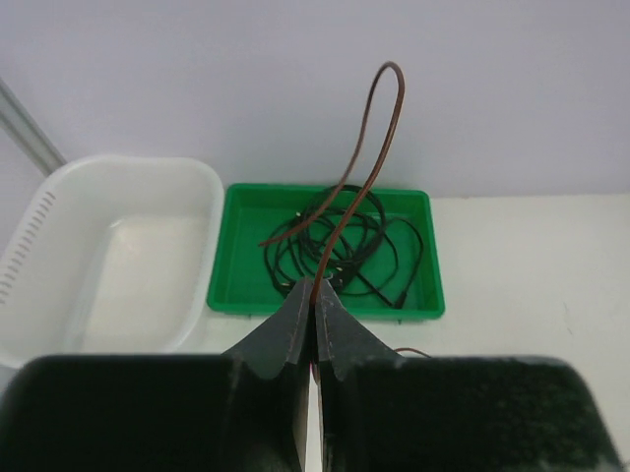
The range from the camera to the spot at column 258, row 164 is 0.688 meters.
Of the spot at column 436, row 350 and the spot at column 253, row 211, the one sitting further away is the spot at column 253, row 211.
From the camera, the spot at column 281, row 219 is more distant than the spot at column 506, row 109 by 0.169 meters.
The distance from the camera to the spot at column 45, row 166 is 0.638 meters.
The depth at the spot at column 47, row 42 is 0.482 meters.
